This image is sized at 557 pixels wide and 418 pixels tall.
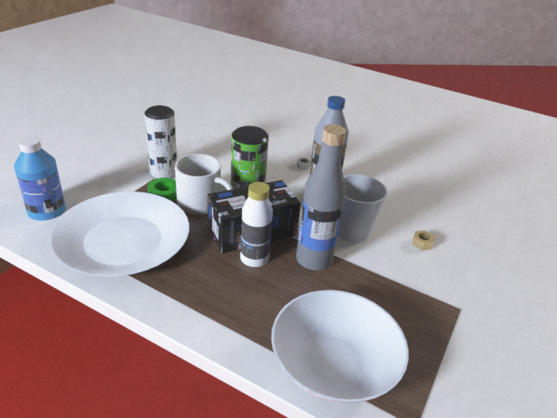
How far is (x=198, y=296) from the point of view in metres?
0.71

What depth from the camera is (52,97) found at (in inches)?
47.40

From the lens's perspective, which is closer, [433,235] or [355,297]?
[355,297]

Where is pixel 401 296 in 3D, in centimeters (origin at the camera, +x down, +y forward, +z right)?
(13.2, 74.6, 18.5)

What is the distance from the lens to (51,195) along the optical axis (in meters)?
0.81

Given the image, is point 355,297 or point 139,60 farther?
point 139,60

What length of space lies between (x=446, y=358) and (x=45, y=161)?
666 millimetres

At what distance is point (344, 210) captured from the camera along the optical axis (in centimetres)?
80.4

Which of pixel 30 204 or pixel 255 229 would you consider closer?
pixel 255 229

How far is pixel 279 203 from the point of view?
79.6cm

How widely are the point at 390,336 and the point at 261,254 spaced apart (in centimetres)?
22.9

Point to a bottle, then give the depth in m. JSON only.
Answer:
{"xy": [256, 226], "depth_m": 0.726}

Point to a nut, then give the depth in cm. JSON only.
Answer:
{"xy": [423, 240], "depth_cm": 83.3}

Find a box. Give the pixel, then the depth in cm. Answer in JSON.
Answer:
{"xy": [231, 214], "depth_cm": 76.1}

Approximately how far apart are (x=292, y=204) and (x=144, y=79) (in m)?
0.74

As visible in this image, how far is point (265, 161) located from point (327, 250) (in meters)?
0.22

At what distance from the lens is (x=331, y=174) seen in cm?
68.6

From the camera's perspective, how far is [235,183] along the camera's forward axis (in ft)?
2.97

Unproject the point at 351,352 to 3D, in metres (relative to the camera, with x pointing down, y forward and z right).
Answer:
(0.189, 0.650, 0.096)

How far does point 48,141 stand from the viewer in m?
1.03
